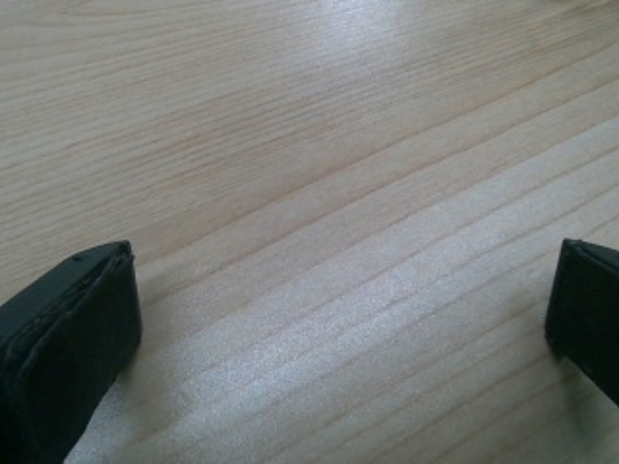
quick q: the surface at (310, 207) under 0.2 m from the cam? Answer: yes
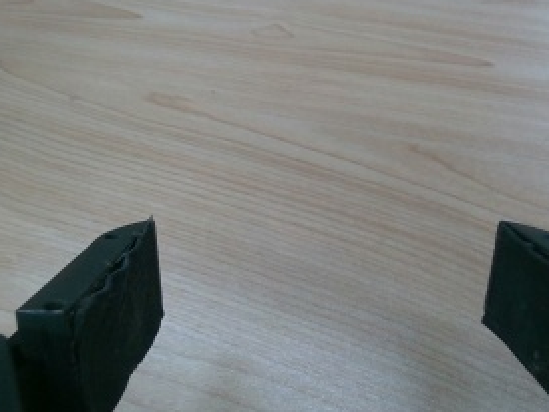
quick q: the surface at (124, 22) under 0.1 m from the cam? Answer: no
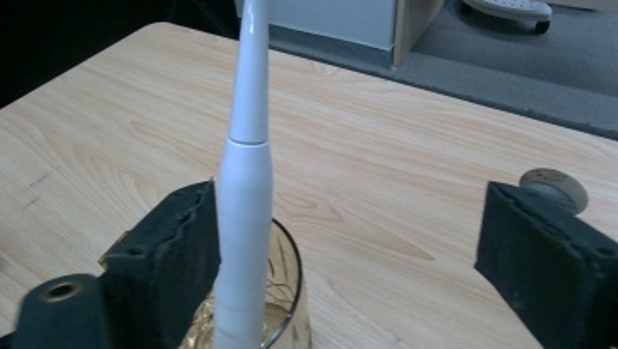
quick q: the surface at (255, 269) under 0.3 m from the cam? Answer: yes
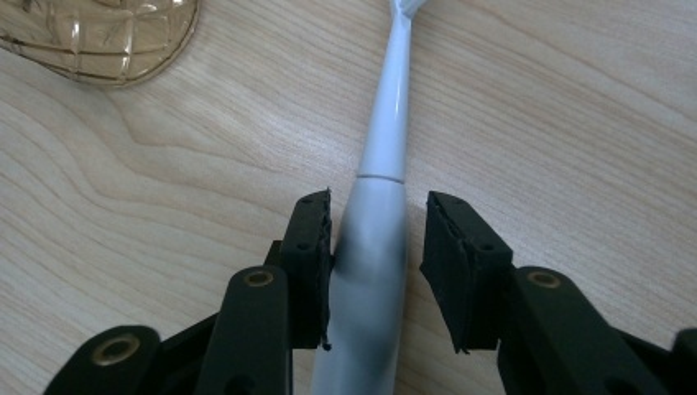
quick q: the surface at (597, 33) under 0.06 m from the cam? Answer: no
